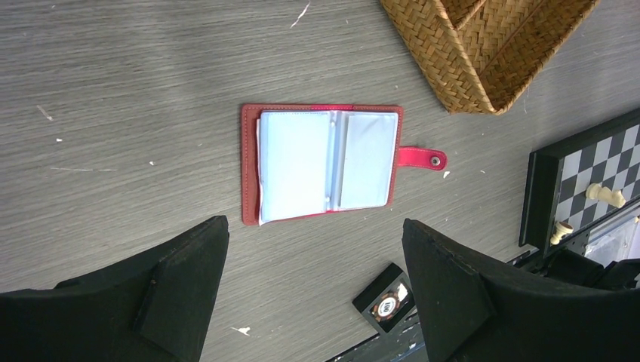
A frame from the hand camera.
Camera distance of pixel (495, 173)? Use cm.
42.6
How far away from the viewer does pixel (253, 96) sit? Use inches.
10.1
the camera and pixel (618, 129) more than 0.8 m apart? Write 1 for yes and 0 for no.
0
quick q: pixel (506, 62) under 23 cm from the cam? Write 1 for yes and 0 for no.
0
